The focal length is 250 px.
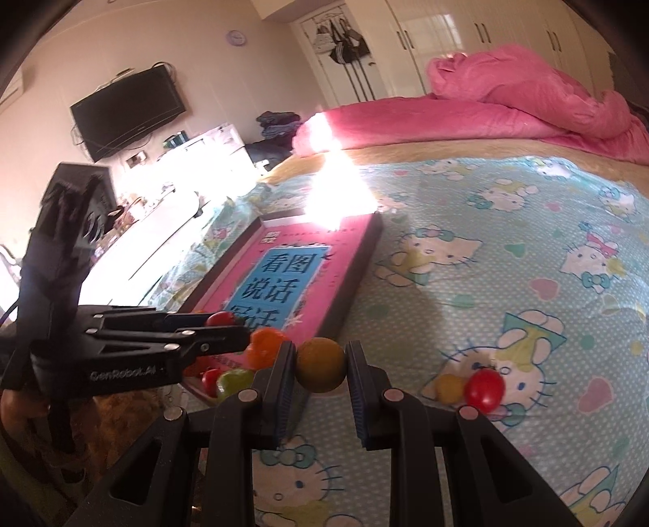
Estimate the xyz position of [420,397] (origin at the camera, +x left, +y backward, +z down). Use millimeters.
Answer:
(-73, -160, 84)

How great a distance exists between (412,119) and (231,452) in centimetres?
80.3

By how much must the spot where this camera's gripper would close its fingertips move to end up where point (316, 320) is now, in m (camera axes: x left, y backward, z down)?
(0.007, -0.115, -0.001)

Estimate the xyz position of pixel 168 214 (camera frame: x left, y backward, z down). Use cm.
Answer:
(81.8, -110.8, -36.8)

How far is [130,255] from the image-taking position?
0.96 m

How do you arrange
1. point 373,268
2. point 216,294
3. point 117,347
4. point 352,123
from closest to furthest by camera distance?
point 117,347, point 373,268, point 216,294, point 352,123

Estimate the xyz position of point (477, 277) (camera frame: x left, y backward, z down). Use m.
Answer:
(-0.154, -0.212, -0.007)

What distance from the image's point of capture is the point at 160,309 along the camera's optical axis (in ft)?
1.25

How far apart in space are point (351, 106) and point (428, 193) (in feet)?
2.31

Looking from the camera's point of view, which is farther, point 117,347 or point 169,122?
point 169,122

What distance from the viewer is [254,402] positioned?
0.242ft

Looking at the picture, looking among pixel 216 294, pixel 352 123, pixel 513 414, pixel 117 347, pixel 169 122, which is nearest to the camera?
pixel 117 347

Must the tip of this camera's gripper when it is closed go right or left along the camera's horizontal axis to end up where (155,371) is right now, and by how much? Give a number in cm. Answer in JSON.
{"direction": "left", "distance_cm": 7.8}

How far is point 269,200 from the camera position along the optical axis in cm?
57.4

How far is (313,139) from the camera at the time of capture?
2.605 ft

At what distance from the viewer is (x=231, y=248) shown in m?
0.38

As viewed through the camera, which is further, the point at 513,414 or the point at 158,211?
the point at 158,211

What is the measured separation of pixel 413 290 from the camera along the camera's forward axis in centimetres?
23.2

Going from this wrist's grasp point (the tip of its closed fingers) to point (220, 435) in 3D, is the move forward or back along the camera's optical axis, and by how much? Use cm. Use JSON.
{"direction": "back", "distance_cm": 7.2}

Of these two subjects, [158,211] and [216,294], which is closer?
[216,294]

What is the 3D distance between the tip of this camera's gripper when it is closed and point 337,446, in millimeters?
86

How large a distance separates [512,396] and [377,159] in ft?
1.83

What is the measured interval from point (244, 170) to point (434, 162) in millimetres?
1419

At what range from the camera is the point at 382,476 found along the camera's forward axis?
125 millimetres

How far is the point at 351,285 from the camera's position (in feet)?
0.82

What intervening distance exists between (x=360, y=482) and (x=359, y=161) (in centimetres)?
62.2

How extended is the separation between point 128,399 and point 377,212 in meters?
0.38
